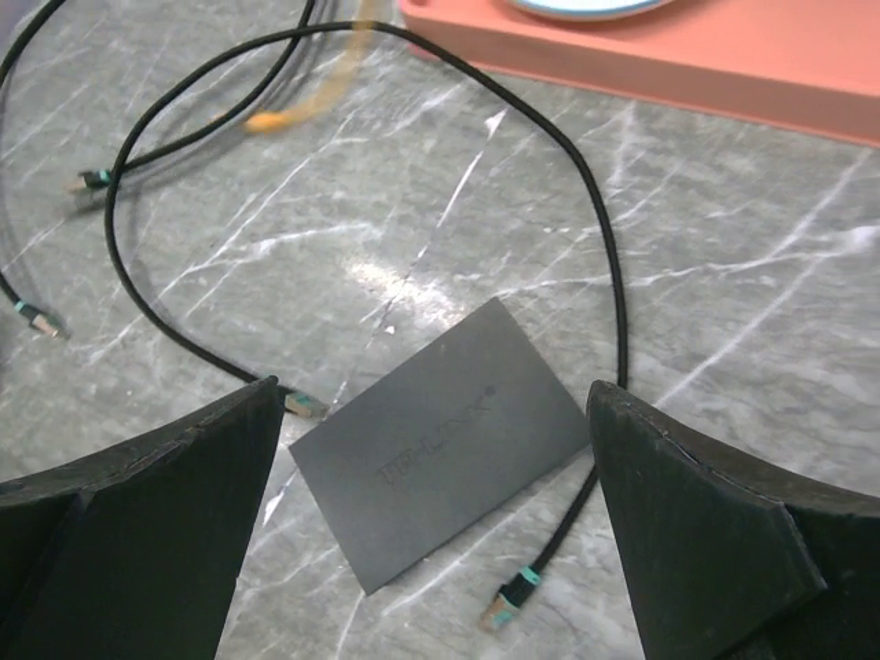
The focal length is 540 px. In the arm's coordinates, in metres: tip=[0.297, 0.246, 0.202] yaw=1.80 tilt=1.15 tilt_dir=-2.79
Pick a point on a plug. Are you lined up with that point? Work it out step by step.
Plug: at (512, 597)
Spot straight below the gripper: (518, 434)
Offset right in the picture ≈ -0.007 m
Offset up in the picture ≈ -0.087 m
Picture right, in the arm's axes = (cos(yaw), sin(yaw)) = (cos(1.80), sin(1.80)) = (-0.227, 0.974)
Picture up, in the arm's axes = (-sin(yaw), cos(yaw)) = (-0.974, -0.227)
Move = offset right * picture right + offset up * picture up = -0.007 * (-0.227, 0.974) + (-0.087) * (-0.974, -0.227) = (0.086, 0.013) m
Target = tip + move = (0.297, 0.246) + (0.086, 0.013) = (0.383, 0.259) m
Distance to move = sqrt(0.086^2 + 0.013^2) = 0.087 m
Lined up (within 0.02 m)? 0.087 >= 0.02, so no
